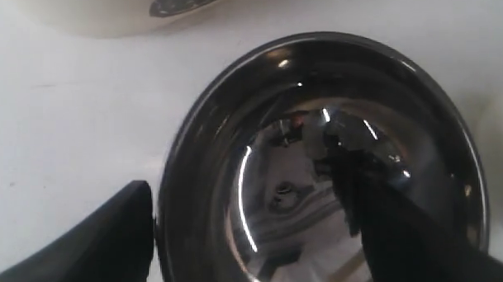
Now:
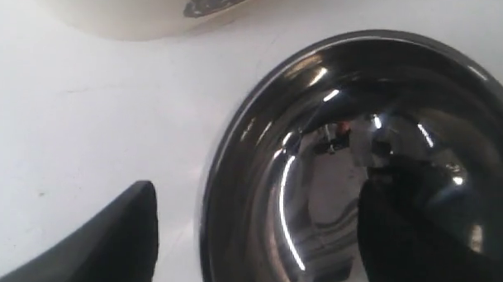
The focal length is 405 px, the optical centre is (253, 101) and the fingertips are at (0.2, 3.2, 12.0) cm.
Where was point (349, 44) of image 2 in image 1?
[301, 44]
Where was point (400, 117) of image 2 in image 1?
[347, 112]
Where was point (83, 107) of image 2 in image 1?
[54, 101]
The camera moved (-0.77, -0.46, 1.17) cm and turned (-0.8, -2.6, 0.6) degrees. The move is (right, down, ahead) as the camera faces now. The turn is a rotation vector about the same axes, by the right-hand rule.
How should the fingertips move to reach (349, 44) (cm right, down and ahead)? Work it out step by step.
Same point in image 1: (301, 44)
Lens distortion: small
Without the rotation = (301, 44) rotated by (0.8, 2.6, -0.6) degrees = (319, 37)
Shift in x = 319 - 349 = -30 px
Pixels from centre = 319 - 253 = 66 px
Depth = (focal length * move right - pixels from centre * move ahead) / shift = (405 * (-0.77) - 66 * 1.17) / (-30) = (-311.85 - 77.22) / (-30) = -389.07 / (-30) = 13.0 cm
Right of the camera = (x - centre x) * depth / focal length = (349 - 253) * 13.0 / 405 = 3.1 cm
Down from the camera = (y - centre y) * depth / focal length = (44 - 101) * 13.0 / 405 = -1.8 cm
From the fingertips = (right, down, depth) - fingertips = (3.1, -1.8, 13.0) - (0.2, 3.2, 12.0) = (2.9, -5.0, 1.0) cm
Between the fingers? no
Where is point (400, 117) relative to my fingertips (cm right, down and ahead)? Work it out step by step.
Same point in image 1: (347, 112)
Lens distortion: small
Without the rotation = (347, 112) rotated by (0.8, 2.6, -0.6) degrees = (367, 105)
Shift in x = 367 - 400 = -33 px
Pixels from centre = 367 - 253 = 114 px
Depth = (focal length * move right - pixels from centre * move ahead) / shift = (405 * (-0.77) - 114 * 1.17) / (-33) = (-311.85 - 133.38) / (-33) = -445.23 / (-33) = 13.5 cm
Right of the camera = (x - centre x) * depth / focal length = (400 - 253) * 13.5 / 405 = 4.9 cm
Down from the camera = (y - centre y) * depth / focal length = (117 - 101) * 13.5 / 405 = 0.5 cm
From the fingertips = (right, down, depth) - fingertips = (4.9, 0.5, 13.5) - (0.2, 3.2, 12.0) = (4.7, -2.7, 1.5) cm
Between the fingers? no
